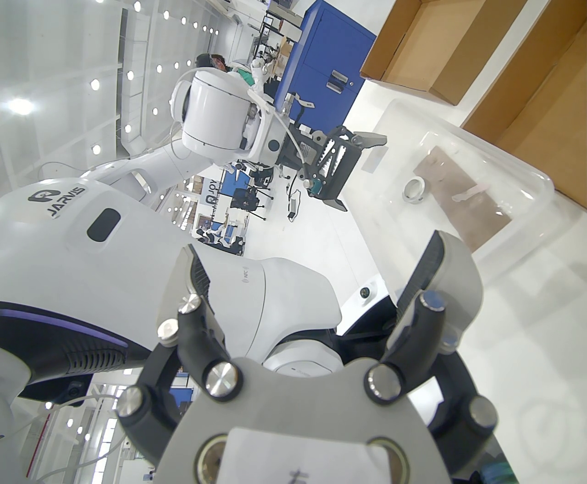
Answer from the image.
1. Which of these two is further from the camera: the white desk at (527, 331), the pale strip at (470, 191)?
the pale strip
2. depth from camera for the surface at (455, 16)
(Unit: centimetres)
39.9 centimetres
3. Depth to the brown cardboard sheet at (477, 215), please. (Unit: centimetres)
29.9 centimetres
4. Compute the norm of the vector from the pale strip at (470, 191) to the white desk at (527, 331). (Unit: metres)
0.189 metres
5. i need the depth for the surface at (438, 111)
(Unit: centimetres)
39.5 centimetres
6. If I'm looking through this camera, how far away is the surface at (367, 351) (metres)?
0.819 metres
